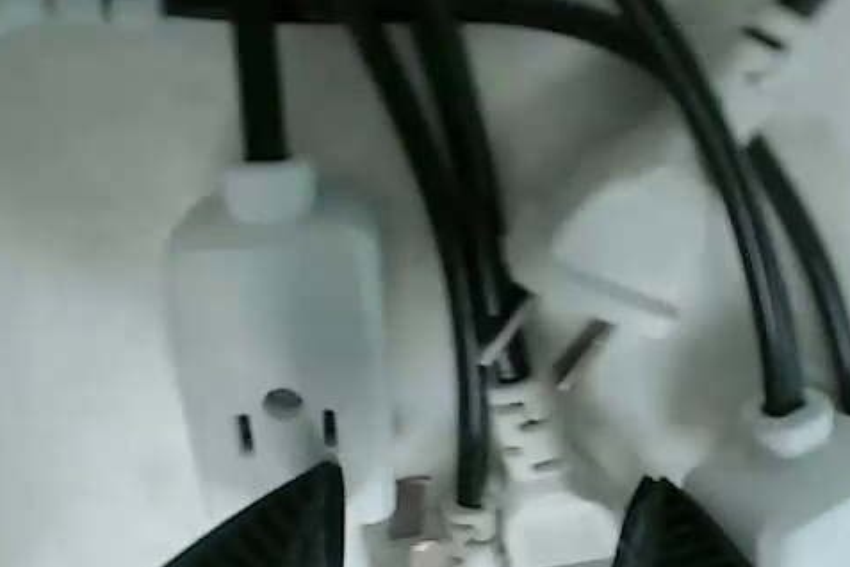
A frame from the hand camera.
Of two statements, 'the white outlet socket near (278, 350) is left of the centre' and 'the white outlet socket near (278, 350) is right of the centre', which is true, the second or the first?
A. the first
B. the second
Answer: A. the first
To push the white outlet socket near (278, 350) off the nearer of the photo's left and right edges, which side of it do I poke, right or left?
A. left
B. right
Answer: B. right
